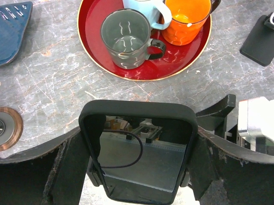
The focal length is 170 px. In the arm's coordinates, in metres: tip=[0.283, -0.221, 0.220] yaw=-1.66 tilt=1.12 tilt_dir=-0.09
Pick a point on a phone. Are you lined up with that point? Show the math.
Phone: pixel (141, 175)
Spot straight below the gripper: (137, 124)
Error right in the picture ≈ 0.003 m
Error up in the picture ≈ -0.044 m
Picture right, in the arm's axes = (cos(yaw), sin(yaw)) = (cos(-1.66), sin(-1.66)) = (-0.089, -0.996)
Picture up, in the arm's axes = (-sin(yaw), cos(yaw)) = (0.996, -0.089)
Move = error right * picture right + error up * picture up = 0.003 * (-0.089, -0.996) + (-0.044) * (0.996, -0.089) = (-0.044, 0.001) m
Target = tip + move = (0.283, -0.221) + (-0.044, 0.001) = (0.239, -0.220) m
Distance to move = sqrt((-0.044)^2 + 0.001^2) = 0.044 m
Lined up (within 0.02 m)? 0.044 >= 0.02, so no
